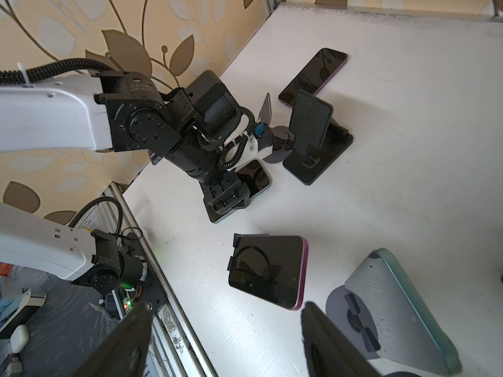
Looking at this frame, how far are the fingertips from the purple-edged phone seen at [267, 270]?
18.2 centimetres.
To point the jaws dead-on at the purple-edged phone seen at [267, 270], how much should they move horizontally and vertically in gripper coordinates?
Right 5.2 centimetres, down 11.1 centimetres.
